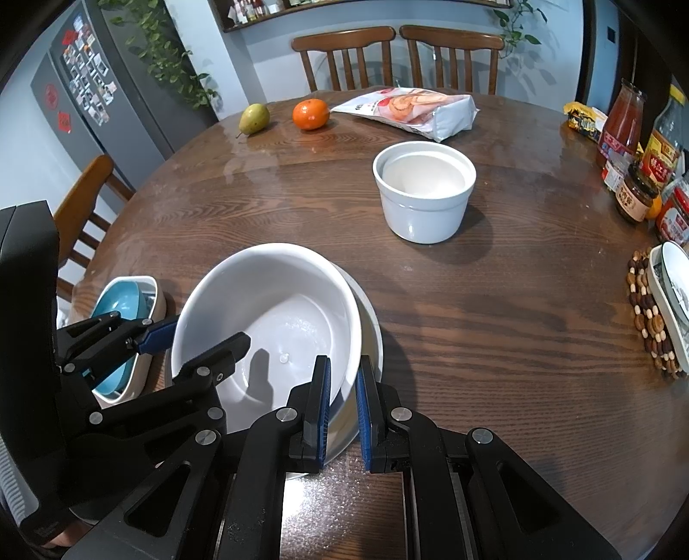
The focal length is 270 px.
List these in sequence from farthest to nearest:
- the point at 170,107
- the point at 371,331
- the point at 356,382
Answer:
1. the point at 170,107
2. the point at 371,331
3. the point at 356,382

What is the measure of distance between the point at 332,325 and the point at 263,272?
0.177 feet

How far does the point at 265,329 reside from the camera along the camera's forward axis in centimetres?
17.3

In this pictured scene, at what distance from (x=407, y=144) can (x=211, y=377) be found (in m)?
0.233

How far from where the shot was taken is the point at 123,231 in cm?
36.9

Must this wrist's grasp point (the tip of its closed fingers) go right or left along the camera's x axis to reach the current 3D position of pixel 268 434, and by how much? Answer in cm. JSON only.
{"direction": "left", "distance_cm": 2.3}

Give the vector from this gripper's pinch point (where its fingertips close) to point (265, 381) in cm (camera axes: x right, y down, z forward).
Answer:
(-5.1, 1.9, 3.2)

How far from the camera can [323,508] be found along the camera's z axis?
0.136 metres

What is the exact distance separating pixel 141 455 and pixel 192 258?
10.13 inches

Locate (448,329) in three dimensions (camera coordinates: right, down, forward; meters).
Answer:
(0.078, 0.025, 0.184)

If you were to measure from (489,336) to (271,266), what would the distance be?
0.160 metres

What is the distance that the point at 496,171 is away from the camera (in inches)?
10.32

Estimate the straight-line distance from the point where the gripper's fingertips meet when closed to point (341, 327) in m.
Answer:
0.026

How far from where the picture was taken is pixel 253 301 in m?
0.172

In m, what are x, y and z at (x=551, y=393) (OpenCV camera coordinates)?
(0.155, 0.072, 0.141)

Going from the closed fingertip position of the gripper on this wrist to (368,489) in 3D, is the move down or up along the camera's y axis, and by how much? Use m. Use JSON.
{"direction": "down", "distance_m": 0.090}

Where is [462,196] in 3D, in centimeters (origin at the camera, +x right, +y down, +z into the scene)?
(8.6, -7.1, 16.8)

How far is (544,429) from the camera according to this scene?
0.428ft

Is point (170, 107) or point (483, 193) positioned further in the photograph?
point (170, 107)

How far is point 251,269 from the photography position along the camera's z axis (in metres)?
0.159

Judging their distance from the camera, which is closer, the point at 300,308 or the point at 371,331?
the point at 371,331

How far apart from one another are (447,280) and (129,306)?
0.342 metres

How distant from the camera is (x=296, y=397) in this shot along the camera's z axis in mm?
91

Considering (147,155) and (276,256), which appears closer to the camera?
(276,256)

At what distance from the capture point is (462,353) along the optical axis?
0.173m

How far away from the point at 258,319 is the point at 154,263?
9.14 inches

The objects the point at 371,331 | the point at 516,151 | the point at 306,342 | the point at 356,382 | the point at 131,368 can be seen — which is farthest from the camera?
the point at 516,151
